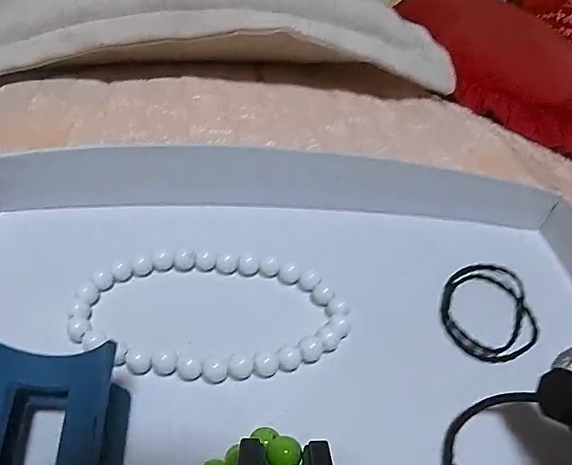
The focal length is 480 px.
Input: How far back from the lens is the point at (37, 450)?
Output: 5 inches
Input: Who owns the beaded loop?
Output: I can't tell from the photo who owns it.
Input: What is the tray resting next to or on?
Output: The tray is next to a soft, peach-coloured fabric surface.
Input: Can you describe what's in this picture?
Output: A shallow white tray or box holds a ring of white beads, a looped dark cord, some shiny green round items and a dark blue object, with soft fabrics behind it.
